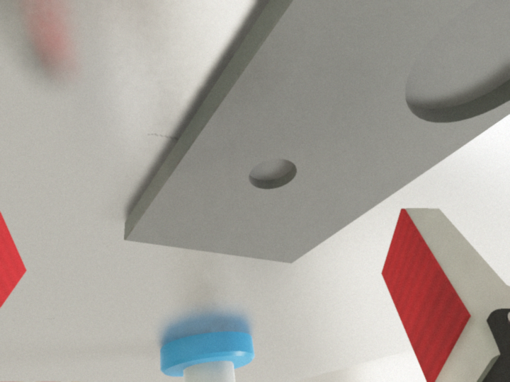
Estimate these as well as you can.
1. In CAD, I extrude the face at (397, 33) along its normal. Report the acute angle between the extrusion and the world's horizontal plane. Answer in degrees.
about 90°
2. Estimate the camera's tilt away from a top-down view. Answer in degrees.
about 56°
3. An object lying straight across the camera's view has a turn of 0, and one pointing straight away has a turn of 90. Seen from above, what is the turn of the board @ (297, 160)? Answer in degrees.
about 56°
